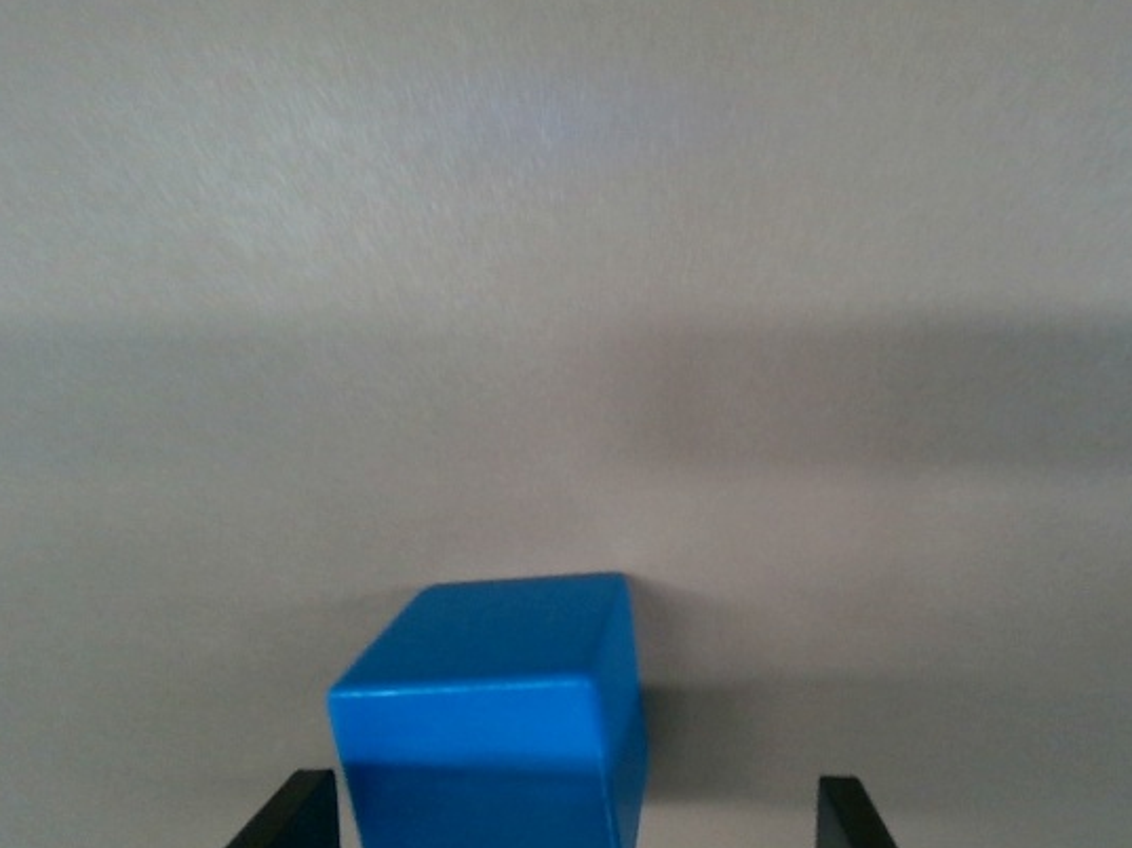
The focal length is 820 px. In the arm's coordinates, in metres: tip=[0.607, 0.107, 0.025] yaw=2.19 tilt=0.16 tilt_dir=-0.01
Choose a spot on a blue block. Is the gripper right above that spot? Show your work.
Blue block: at (488, 722)
Where the gripper would land: (586, 796)
Gap right in the picture ≈ -0.013 m
Gap up in the picture ≈ 0.028 m
Picture right, in the arm's axes = (cos(yaw), sin(yaw)) = (cos(2.19), sin(2.19)) = (-0.580, 0.814)
Picture up, in the arm's axes = (-sin(yaw), cos(yaw)) = (-0.814, -0.580)
Move = gap right × picture right + gap up × picture up = -0.013 × (-0.580, 0.814) + 0.028 × (-0.814, -0.580) = (-0.015, -0.027) m
Goal = tip + move = (0.607, 0.107) + (-0.015, -0.027) = (0.592, 0.080) m
Length of the move = √((-0.015)² + (-0.027)²) = 0.031 m
Lined up (within 0.02 m)? 0.031 ≥ 0.02, so no
